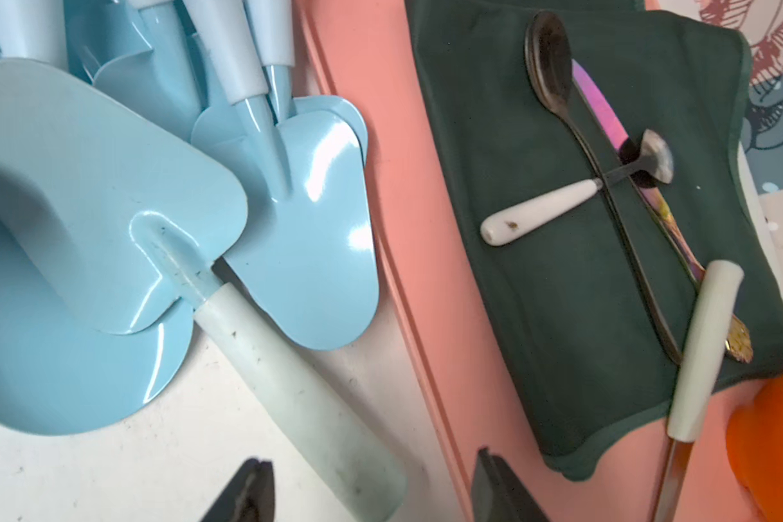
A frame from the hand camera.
The single pink tray at (351, 17) sits 7.8 inches from the gripper's fingertips.
